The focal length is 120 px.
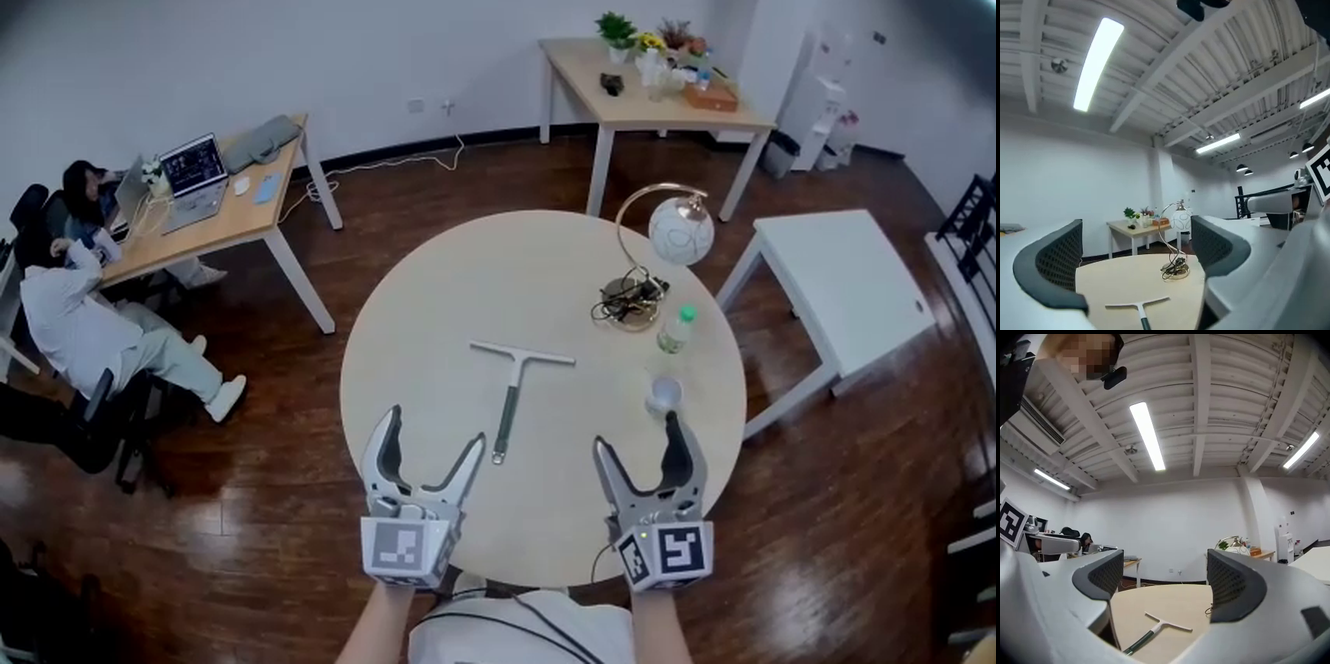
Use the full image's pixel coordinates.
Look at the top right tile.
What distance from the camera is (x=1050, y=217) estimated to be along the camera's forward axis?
1.202 meters

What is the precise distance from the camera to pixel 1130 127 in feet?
9.467

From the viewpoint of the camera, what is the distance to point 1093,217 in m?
1.771

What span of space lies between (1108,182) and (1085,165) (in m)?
0.592

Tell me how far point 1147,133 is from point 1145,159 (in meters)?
0.822

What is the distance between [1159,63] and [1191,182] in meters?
3.880

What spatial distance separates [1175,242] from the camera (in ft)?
9.159

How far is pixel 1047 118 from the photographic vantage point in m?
1.357

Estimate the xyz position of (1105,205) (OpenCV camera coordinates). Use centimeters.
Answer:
(-114.9, 80.6, 200.5)

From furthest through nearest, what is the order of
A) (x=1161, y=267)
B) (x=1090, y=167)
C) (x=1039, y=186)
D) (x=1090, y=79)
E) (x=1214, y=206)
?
(x=1214, y=206) > (x=1090, y=167) > (x=1039, y=186) > (x=1090, y=79) > (x=1161, y=267)

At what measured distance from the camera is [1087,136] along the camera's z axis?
6.600 feet

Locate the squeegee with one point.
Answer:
(1141, 311)

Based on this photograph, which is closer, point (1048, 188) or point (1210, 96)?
point (1048, 188)

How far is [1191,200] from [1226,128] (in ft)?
8.780

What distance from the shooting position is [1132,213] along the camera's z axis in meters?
1.943

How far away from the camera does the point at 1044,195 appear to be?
47.71 inches

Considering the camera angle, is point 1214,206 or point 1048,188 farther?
point 1214,206

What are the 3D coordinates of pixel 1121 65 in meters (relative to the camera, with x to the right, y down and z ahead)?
(-0.570, -1.492, 1.302)
